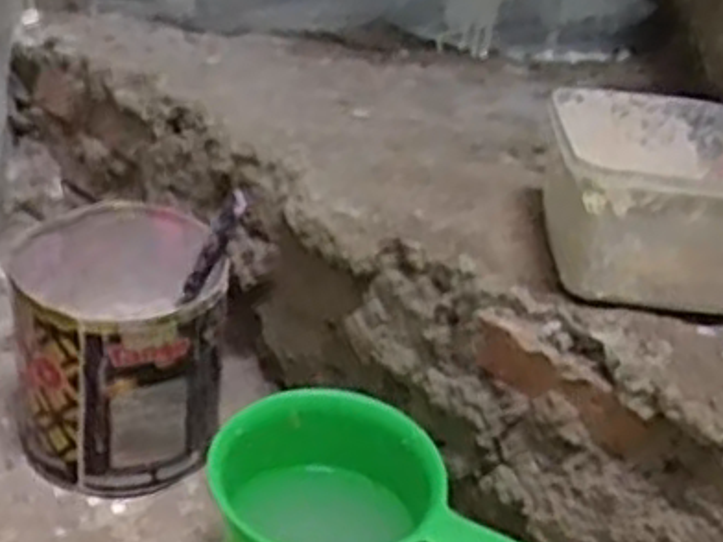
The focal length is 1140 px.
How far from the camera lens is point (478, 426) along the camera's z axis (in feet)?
2.399

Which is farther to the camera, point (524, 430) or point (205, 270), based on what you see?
point (205, 270)

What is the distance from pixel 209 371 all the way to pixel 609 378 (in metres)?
0.281

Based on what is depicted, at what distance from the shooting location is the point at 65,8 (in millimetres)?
1034

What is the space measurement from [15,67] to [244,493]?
513mm

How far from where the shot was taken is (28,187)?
3.391 feet

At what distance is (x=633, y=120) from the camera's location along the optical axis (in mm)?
795

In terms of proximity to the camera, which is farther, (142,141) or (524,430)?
(142,141)

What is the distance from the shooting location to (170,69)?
94.5 centimetres

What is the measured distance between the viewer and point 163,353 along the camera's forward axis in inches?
28.98

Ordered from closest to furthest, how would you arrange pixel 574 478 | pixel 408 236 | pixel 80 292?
pixel 574 478 < pixel 408 236 < pixel 80 292

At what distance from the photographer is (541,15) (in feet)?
3.567

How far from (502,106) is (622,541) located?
452 millimetres

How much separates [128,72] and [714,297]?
509 mm

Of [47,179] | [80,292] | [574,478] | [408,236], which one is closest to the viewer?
[574,478]

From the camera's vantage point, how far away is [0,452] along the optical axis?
81.4 cm

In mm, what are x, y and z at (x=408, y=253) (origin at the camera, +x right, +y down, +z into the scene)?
(31, -11, 748)

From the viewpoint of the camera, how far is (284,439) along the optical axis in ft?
2.272

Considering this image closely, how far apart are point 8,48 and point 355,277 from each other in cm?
41.7

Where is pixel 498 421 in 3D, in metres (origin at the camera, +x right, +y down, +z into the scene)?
(0.087, 0.095, 0.717)

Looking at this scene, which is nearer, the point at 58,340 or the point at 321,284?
the point at 58,340

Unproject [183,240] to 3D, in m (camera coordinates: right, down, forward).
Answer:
(-0.132, -0.023, 0.844)

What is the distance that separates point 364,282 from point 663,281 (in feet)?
0.679
